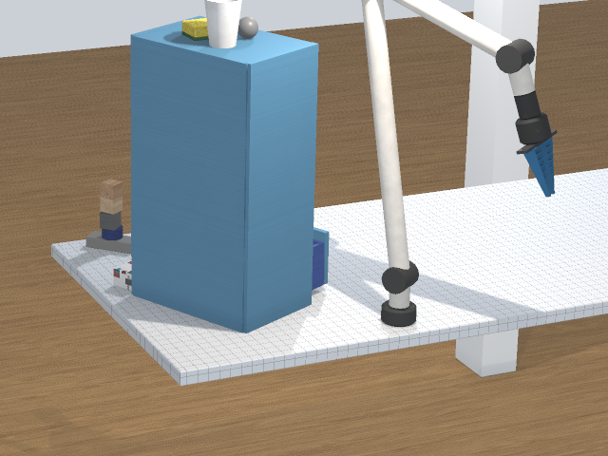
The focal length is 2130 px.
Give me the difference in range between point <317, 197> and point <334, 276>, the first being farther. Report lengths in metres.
2.89m
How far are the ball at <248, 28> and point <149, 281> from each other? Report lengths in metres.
0.56m
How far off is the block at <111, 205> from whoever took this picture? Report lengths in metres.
4.55m
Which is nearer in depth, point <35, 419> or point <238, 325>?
Point <238, 325>
